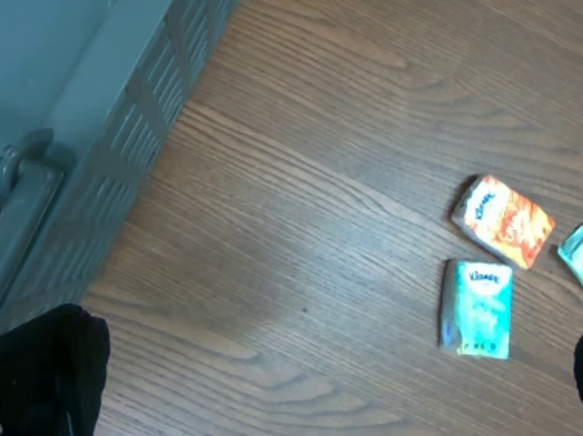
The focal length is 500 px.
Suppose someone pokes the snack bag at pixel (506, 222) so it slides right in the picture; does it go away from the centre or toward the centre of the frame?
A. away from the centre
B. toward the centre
A. away from the centre
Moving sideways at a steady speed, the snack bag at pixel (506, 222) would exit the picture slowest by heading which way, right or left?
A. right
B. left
B. left
